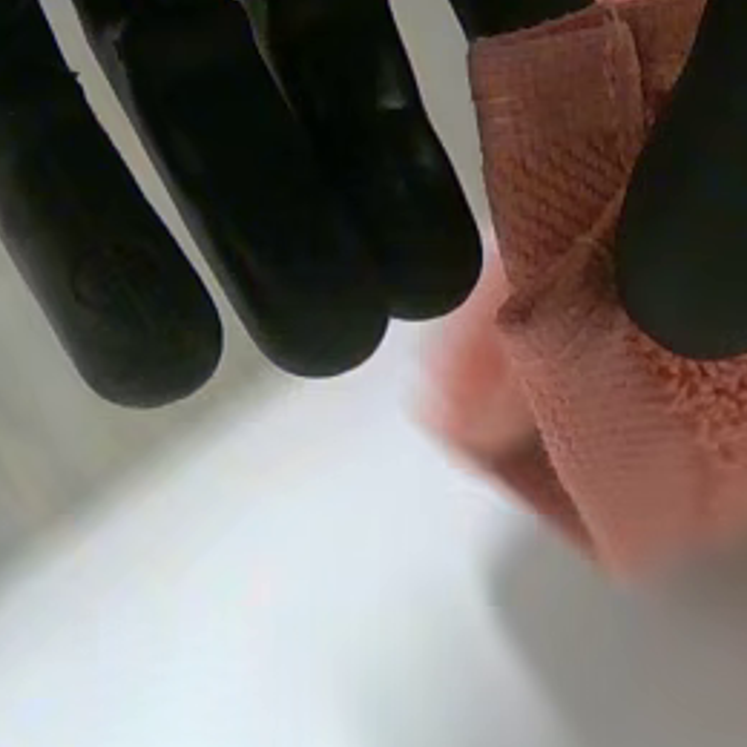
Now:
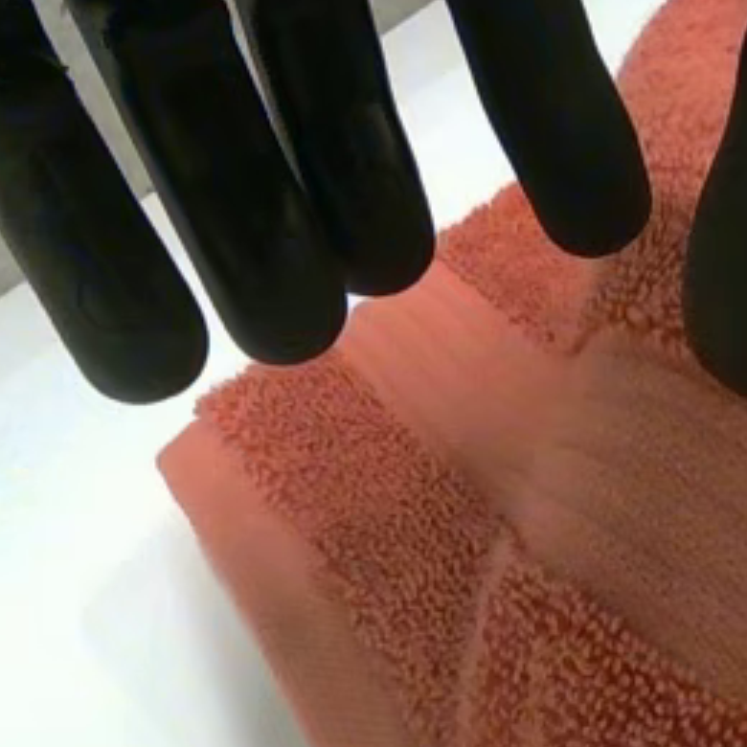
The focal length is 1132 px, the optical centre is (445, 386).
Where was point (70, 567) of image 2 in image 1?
[416, 634]
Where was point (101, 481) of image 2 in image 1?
[430, 554]
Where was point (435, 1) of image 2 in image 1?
hidden
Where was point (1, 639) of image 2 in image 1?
[359, 698]
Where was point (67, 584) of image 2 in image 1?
[418, 650]
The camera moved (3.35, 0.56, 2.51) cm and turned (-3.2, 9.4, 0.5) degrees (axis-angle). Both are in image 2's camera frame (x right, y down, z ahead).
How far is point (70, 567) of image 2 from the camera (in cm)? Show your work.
Same point in image 1: (416, 634)
Lens distortion: small
Without the rotation = (416, 634) rotated by (3.2, -9.4, -0.5) degrees = (231, 573)
Shift in x = 231 - 70 = 161 px
Pixels from centre = 231 - 445 = -214 px
Depth = (focal length * move right - pixels from centre * move ahead) / shift = (1132 * 3.35 - (-214) * 2.51) / 161 = (3792.2 - (-537.14)) / 161 = 4329.34 / 161 = 26.9 cm
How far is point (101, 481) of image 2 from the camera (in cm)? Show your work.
Same point in image 1: (430, 554)
Lens distortion: small
Without the rotation = (430, 554) rotated by (3.2, -9.4, -0.5) degrees = (244, 493)
Shift in x = 244 - 101 = 143 px
Pixels from centre = 244 - 445 = -201 px
Depth = (focal length * move right - pixels from centre * move ahead) / shift = (1132 * 3.35 - (-201) * 2.51) / 143 = (3792.2 - (-504.51)) / 143 = 4296.71 / 143 = 30.0 cm
